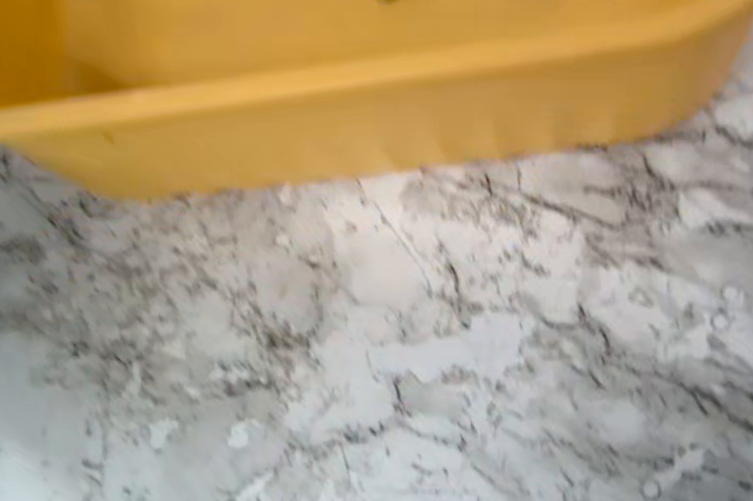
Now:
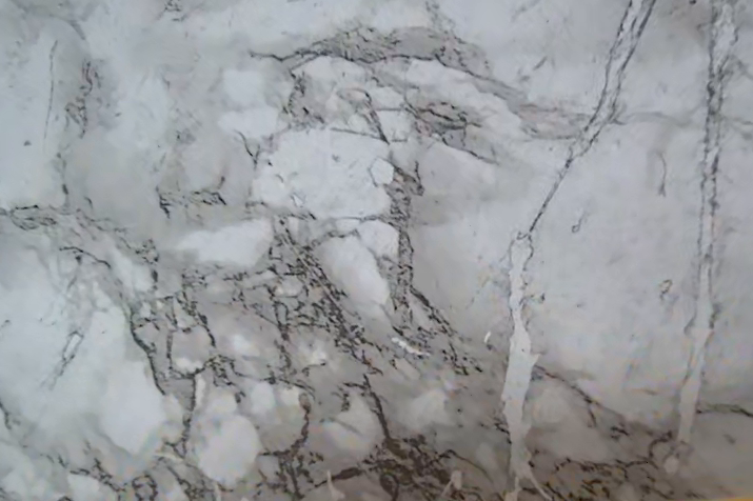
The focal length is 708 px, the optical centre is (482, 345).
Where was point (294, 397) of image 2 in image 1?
out of view
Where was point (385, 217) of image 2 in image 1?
out of view
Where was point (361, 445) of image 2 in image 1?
out of view
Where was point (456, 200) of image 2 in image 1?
out of view
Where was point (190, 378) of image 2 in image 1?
out of view
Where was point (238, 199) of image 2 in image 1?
out of view
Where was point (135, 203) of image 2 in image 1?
out of view
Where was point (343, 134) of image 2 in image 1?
out of view
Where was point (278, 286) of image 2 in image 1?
out of view
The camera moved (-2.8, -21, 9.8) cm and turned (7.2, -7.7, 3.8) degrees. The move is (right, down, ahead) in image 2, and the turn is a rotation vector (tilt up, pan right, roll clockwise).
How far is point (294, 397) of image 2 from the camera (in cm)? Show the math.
Match in image 1: out of view, so can't triangulate
Depth ~ 22.6 cm
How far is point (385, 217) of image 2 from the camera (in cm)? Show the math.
Match in image 1: out of view, so can't triangulate
Depth ~ 23.8 cm
